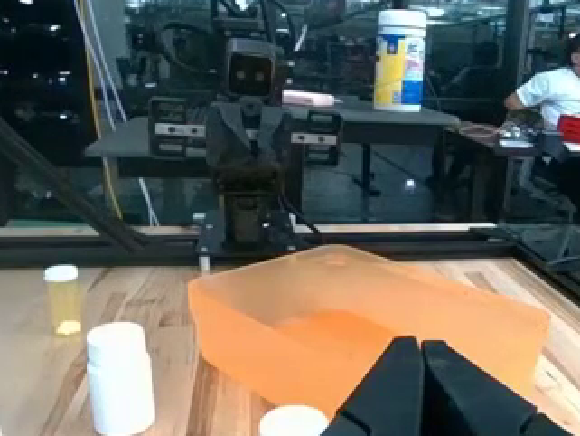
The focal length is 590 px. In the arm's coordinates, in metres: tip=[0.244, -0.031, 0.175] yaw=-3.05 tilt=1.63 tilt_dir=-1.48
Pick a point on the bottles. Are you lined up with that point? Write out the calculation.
Bottles: at (121, 377)
Spot straight below the gripper: below the image
Offset right in the image: about -0.176 m
Offset up in the image: about 0.253 m
Image right, in the arm's axes = (cos(yaw), sin(yaw)) = (cos(-3.05), sin(-3.05)) = (-0.996, -0.091)
Image up, in the arm's axes = (-sin(yaw), cos(yaw)) = (0.091, -0.996)
Move = offset right * image right + offset up * image up = -0.176 * (-0.996, -0.091) + 0.253 * (0.091, -0.996) = (0.198, -0.236) m
Target = tip + move = (0.244, -0.031) + (0.198, -0.236) = (0.442, -0.267) m
Distance to move = sqrt(0.198^2 + (-0.236)^2) = 0.308 m
Lined up (within 0.02 m)? 0.308 >= 0.02, so no
